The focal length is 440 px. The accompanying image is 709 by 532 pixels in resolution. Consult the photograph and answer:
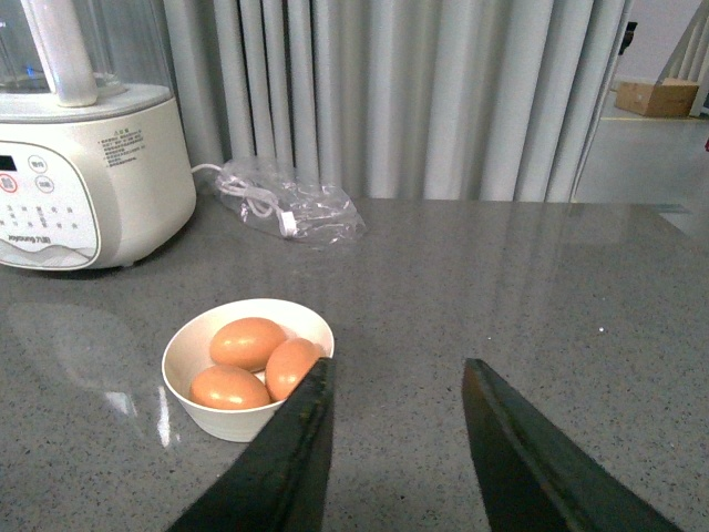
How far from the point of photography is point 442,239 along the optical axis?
0.576 m

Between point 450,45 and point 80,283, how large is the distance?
55.0 cm

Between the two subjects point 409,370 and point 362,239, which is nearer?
point 409,370

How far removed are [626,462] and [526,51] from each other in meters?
0.513

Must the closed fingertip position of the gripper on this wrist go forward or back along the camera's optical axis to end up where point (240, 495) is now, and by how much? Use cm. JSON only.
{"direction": "back", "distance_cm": 3.9}

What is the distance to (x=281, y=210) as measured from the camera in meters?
0.578

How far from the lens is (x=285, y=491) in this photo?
0.063 metres

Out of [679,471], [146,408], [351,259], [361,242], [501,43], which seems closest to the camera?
[679,471]

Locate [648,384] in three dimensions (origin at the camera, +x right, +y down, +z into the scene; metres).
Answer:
(0.233, 0.090, 0.347)

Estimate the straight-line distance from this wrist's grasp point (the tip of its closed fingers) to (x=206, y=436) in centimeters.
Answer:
24.8

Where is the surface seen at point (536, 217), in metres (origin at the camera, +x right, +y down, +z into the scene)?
(0.265, -0.079, 0.643)

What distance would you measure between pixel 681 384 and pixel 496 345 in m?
0.143

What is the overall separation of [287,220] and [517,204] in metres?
0.364

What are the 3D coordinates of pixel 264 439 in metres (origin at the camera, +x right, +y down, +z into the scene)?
(-0.015, 0.028, 0.073)

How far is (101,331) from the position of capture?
0.402m

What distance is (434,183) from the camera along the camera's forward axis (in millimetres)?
712

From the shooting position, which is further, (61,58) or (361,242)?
(361,242)

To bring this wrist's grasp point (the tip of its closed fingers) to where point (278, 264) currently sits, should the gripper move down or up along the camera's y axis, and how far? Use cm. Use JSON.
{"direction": "up", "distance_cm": 3.1}

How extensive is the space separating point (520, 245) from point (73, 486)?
1.680 feet

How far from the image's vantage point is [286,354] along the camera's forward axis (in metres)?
0.310

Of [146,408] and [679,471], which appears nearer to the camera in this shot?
[679,471]

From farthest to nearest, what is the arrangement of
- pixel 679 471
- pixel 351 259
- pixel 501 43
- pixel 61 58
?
pixel 501 43 > pixel 351 259 > pixel 61 58 > pixel 679 471

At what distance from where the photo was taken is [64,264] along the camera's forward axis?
0.449 meters

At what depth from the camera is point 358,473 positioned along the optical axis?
277mm

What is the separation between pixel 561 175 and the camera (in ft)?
2.237

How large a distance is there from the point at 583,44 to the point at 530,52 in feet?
0.230

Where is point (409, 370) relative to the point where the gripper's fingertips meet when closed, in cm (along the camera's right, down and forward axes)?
(3.6, 5.8, 25.9)
